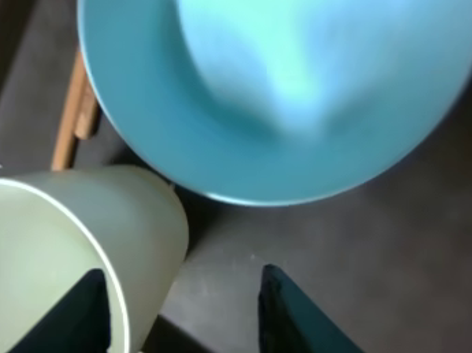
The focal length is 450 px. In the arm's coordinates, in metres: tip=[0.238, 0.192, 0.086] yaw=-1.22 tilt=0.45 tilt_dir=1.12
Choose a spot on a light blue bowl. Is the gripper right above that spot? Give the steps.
Light blue bowl: pixel (251, 166)
Where the gripper would land: (249, 204)
Gap right in the image ≈ 0.004 m
Gap up in the image ≈ 0.020 m
Image right, in the arm's axes = (cos(yaw), sin(yaw)) = (cos(-1.22), sin(-1.22)) = (0.344, -0.939)
Image up, in the arm's axes = (-sin(yaw), cos(yaw)) = (0.939, 0.344)
Move = gap right × image right + gap up × image up = 0.004 × (0.344, -0.939) + 0.020 × (0.939, 0.344) = (0.020, 0.003) m
Target = tip + move = (0.238, 0.192) + (0.020, 0.003) = (0.258, 0.195) m
Distance to move = √(0.020² + 0.003²) = 0.02022 m
Lined up (within 0.02 m)? 0.02022 ≥ 0.02, so no
